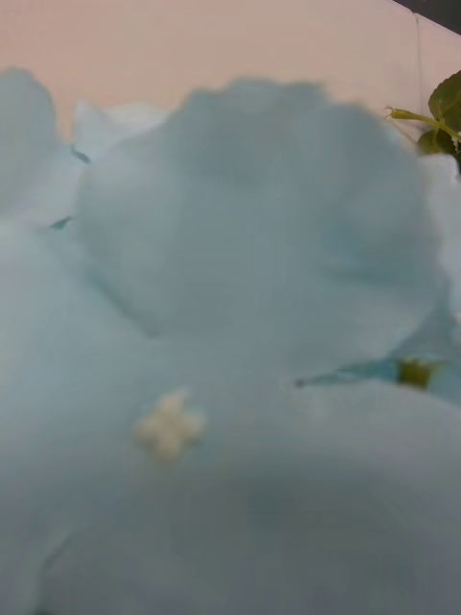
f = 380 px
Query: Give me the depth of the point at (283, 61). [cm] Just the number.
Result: 18.1
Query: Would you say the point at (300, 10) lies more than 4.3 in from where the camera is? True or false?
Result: True
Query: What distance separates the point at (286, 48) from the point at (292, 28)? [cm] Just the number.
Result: 1.6
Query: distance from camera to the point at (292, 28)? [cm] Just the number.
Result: 19.1
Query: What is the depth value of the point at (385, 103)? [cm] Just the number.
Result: 19.5
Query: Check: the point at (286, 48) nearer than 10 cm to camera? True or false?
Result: False
